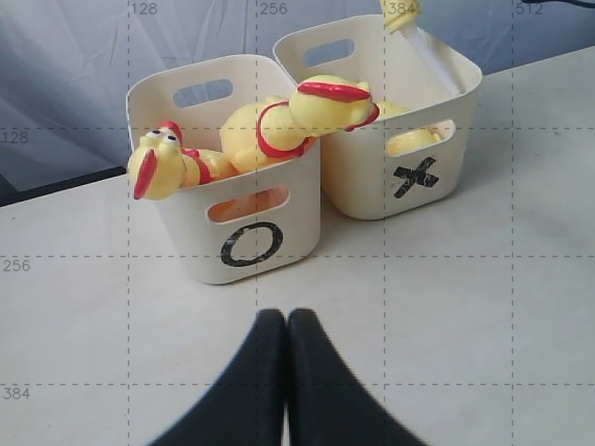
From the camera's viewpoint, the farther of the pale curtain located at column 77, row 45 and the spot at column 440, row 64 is the pale curtain located at column 77, row 45.
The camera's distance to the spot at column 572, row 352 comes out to 45.3 cm.
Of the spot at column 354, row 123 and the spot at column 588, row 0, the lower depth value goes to the spot at column 354, row 123.
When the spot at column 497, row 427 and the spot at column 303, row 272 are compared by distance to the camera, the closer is the spot at column 497, row 427.
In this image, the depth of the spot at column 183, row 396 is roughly 45.3 cm.
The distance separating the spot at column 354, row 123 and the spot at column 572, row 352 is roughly 29.5 cm.
